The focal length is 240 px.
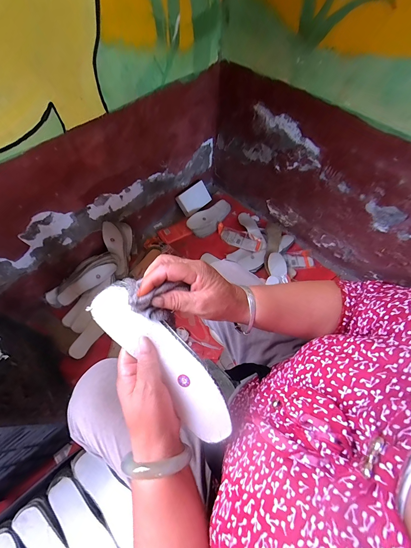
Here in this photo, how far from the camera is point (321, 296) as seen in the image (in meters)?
0.34

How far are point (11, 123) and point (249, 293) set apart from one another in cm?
61.9

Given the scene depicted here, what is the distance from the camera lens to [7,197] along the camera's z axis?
23.55 inches

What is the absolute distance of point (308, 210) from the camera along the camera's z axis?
0.96 m

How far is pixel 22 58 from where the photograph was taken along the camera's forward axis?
482mm

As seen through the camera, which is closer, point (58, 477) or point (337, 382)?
point (337, 382)

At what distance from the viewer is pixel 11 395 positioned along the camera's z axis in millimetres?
479

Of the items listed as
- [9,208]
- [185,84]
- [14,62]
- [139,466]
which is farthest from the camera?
[185,84]

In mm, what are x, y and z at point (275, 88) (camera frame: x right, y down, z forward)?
(230, -604, 797)

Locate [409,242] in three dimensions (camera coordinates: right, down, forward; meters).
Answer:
(0.647, -0.100, 0.774)

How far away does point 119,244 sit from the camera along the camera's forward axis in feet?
3.08

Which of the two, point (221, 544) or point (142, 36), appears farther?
point (142, 36)

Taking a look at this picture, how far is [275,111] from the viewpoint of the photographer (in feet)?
2.90

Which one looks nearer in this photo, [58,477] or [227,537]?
[227,537]

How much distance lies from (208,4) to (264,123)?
1.194 feet

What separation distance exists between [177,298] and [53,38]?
62.5 centimetres

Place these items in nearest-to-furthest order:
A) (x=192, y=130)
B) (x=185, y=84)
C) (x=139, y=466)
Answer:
(x=139, y=466)
(x=185, y=84)
(x=192, y=130)

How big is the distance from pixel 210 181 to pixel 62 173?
72.6cm

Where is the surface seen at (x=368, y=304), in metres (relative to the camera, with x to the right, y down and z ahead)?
(0.208, 0.039, 0.312)

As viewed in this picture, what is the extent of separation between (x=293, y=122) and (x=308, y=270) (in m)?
0.54

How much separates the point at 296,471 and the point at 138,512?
0.509ft

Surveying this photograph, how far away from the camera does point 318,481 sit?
199mm

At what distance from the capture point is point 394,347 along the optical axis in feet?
0.77
